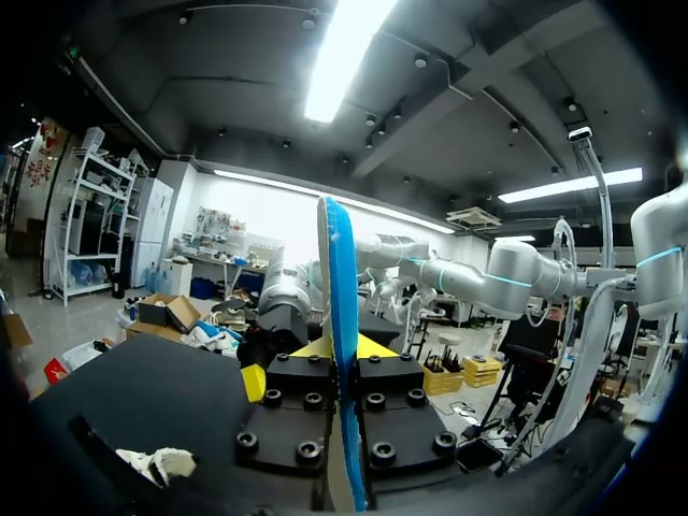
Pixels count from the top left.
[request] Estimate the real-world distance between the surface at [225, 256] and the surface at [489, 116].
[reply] 5.14 m
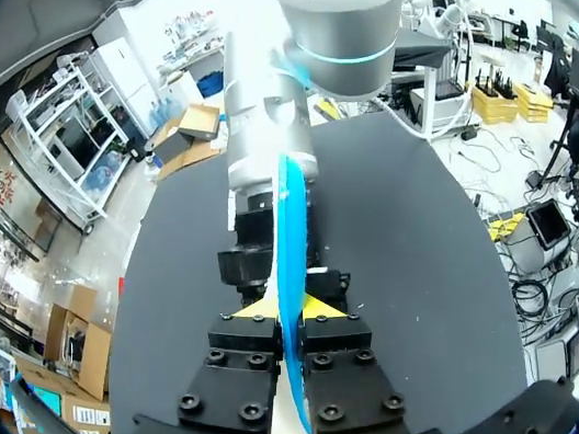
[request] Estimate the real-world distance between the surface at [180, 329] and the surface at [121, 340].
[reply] 0.18 m
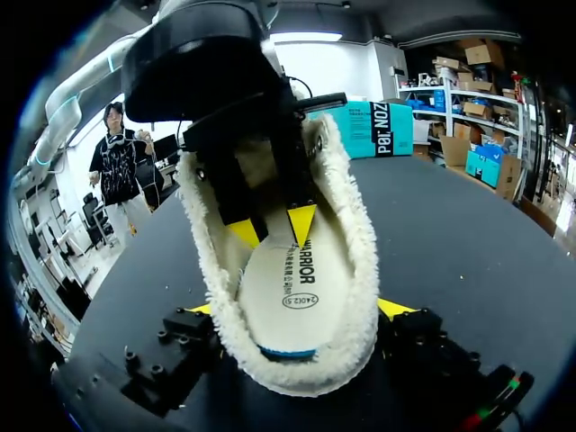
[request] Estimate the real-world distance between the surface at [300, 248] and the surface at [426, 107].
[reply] 3.40 m
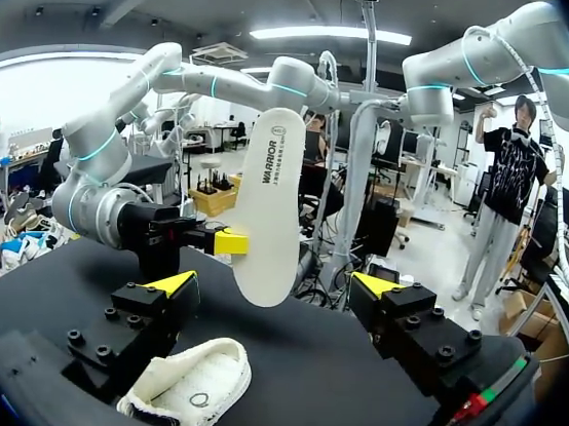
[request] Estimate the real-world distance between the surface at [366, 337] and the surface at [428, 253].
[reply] 2.25 m
